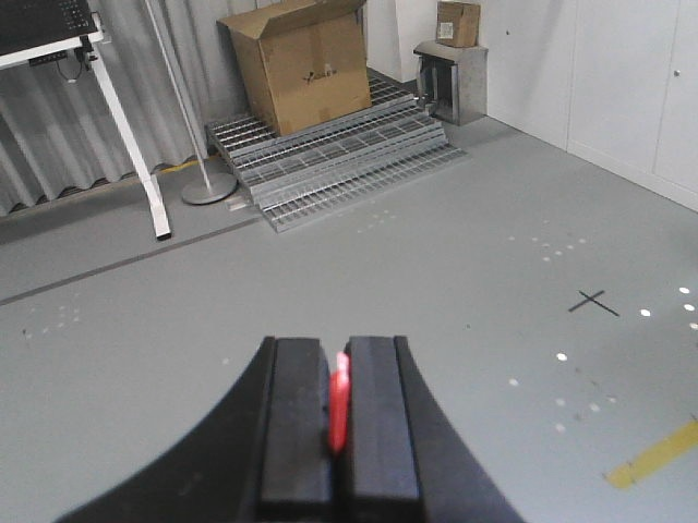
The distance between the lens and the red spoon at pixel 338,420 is 10.2 centimeters.
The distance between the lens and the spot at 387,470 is 8.7 centimeters.
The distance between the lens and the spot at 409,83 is 314.0 centimeters.
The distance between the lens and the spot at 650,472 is 114.6 centimeters.
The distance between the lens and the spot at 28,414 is 156.7 centimeters.
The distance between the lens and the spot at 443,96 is 283.1 centimeters.
